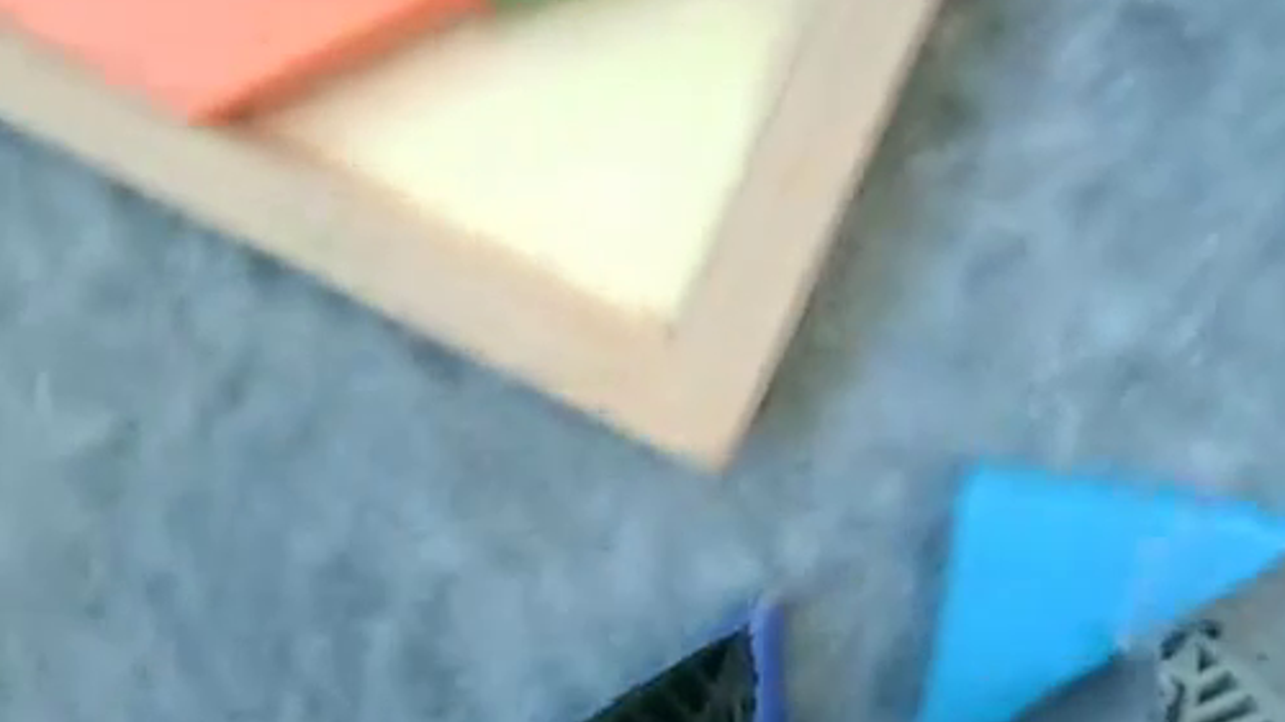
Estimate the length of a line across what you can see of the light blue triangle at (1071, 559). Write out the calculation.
Actual size ≈ 2.2 cm
Endpoints: (1019, 468), (1124, 651)
Size in pixels = √((1124 - 1019)² + (651 - 468)²) = 211 px
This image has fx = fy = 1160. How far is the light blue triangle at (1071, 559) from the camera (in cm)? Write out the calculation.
Distance from the camera = focal length · actual size / size in pixels = 1160 · 2.2 / 211 = 12.1 cm
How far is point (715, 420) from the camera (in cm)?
12.2
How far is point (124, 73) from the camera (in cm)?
12.0
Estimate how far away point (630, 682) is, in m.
0.143
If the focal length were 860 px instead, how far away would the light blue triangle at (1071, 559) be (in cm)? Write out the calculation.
Distance from the camera = focal length · actual size / size in pixels = 860 · 2.2 / 211 = 9.0 cm
